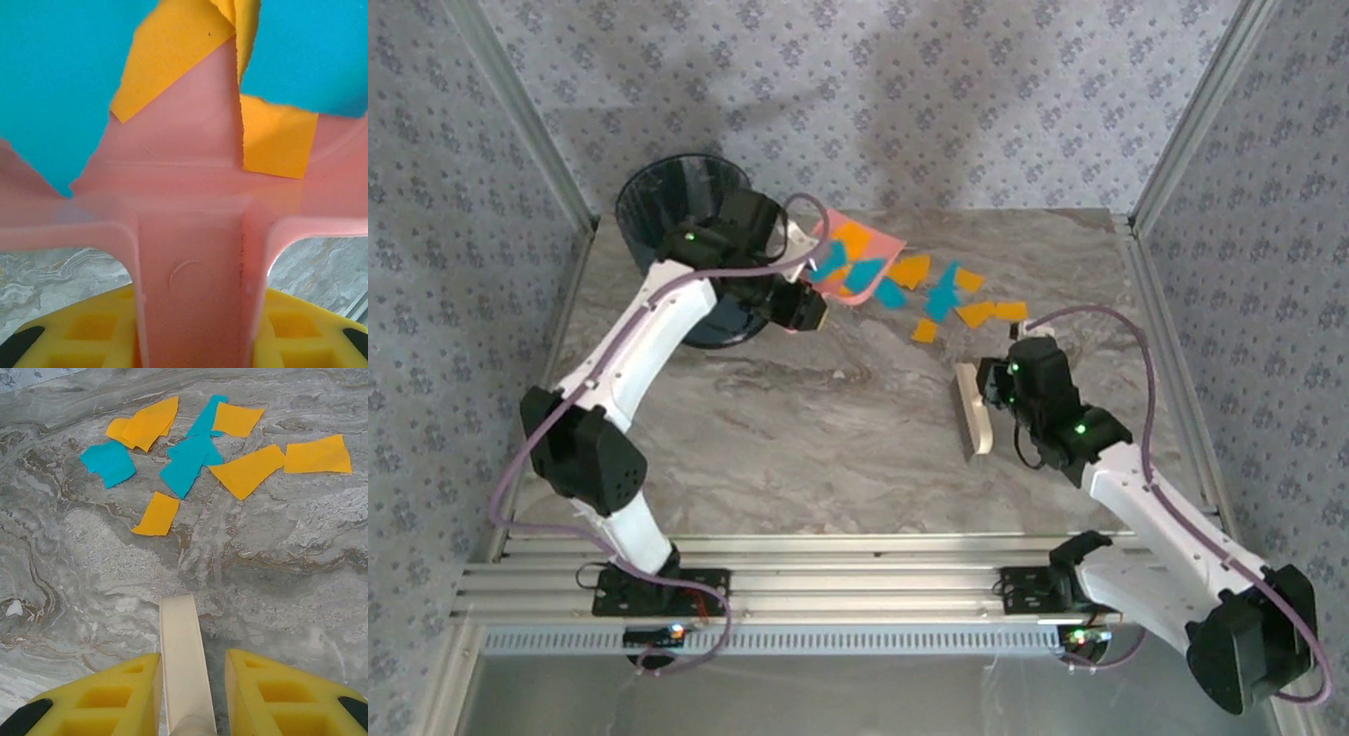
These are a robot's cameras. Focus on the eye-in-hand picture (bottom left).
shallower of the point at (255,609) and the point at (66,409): the point at (255,609)
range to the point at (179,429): 38cm
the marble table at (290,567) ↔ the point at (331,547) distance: 4cm
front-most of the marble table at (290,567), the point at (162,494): the marble table at (290,567)
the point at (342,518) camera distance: 27cm
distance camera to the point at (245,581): 27cm
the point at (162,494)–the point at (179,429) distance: 10cm
